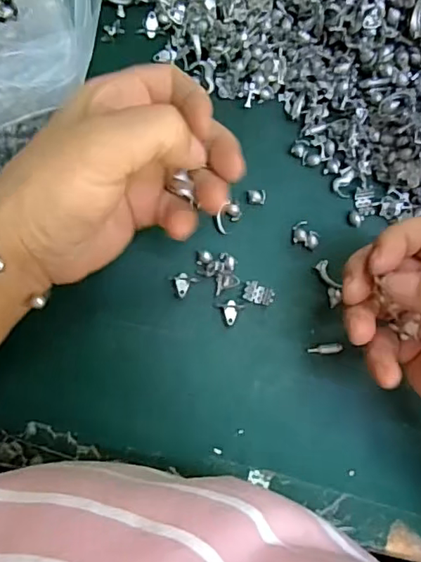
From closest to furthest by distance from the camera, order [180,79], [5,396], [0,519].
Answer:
[0,519]
[180,79]
[5,396]

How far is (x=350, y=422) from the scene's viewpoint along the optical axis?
12.15 inches

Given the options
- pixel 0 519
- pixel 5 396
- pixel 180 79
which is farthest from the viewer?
pixel 5 396

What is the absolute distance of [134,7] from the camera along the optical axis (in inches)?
12.19

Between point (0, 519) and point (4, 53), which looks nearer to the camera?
point (0, 519)

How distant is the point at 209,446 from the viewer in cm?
29.8

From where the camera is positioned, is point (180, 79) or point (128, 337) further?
point (128, 337)

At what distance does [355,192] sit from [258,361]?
117 mm

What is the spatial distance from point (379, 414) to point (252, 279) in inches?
4.23

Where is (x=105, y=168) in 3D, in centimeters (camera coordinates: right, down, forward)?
(-3.8, -4.1, 19.1)

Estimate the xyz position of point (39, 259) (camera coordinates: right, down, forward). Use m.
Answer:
(-0.070, -0.009, 0.215)

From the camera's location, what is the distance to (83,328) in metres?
0.294

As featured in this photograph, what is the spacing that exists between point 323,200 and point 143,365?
0.144 meters

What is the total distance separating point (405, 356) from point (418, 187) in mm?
106

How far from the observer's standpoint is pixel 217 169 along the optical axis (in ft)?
0.798

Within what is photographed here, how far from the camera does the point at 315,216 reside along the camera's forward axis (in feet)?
1.034

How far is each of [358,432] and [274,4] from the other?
0.811 ft

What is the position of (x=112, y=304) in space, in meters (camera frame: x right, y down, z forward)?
(-0.055, 0.013, 0.296)

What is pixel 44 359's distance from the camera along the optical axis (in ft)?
0.954

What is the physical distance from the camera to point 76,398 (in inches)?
11.52

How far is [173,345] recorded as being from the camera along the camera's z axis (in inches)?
11.79

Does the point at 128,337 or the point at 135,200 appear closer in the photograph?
the point at 135,200
